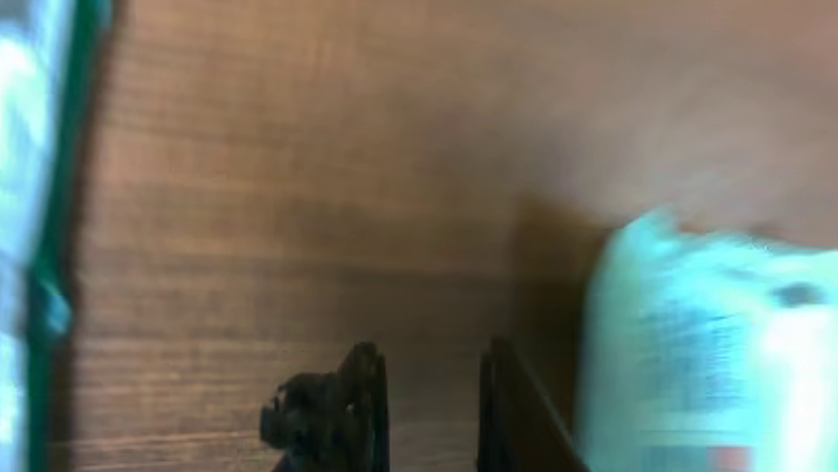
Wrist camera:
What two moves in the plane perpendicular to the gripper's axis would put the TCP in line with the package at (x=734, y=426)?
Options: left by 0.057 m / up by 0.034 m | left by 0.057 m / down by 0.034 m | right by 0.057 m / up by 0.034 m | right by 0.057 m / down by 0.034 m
right by 0.057 m / down by 0.034 m

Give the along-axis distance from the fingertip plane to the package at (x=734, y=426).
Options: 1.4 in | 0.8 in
0.8 in

